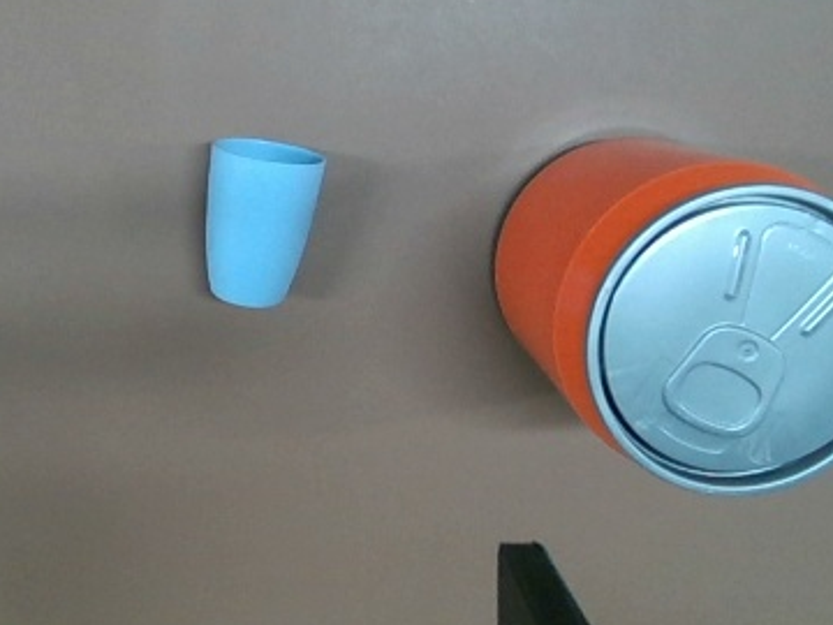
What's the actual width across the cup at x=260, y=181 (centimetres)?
Somewhere near 7.2 centimetres.
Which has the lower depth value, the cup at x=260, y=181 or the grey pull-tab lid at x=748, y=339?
Closer: the grey pull-tab lid
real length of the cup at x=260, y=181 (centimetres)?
I'd guess 11.7 centimetres.
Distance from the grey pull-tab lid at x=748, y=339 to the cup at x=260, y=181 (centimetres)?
It comes to 30.2 centimetres.
